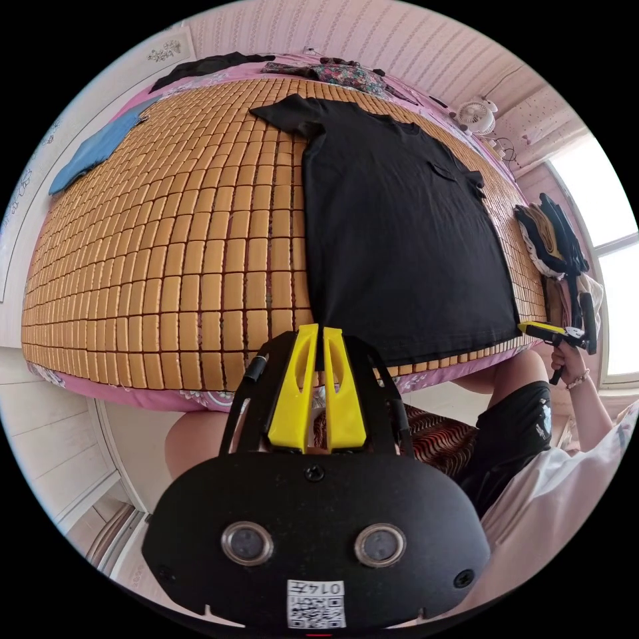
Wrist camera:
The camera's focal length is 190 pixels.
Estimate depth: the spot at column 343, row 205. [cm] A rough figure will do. Depth: 22cm.
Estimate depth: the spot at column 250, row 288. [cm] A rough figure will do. Depth: 18cm.
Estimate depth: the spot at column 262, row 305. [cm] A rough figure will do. Depth: 18cm.
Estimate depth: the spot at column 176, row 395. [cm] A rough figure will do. Depth: 16cm.
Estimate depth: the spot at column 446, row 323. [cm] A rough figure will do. Depth: 24cm.
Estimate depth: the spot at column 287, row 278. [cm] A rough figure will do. Depth: 19cm.
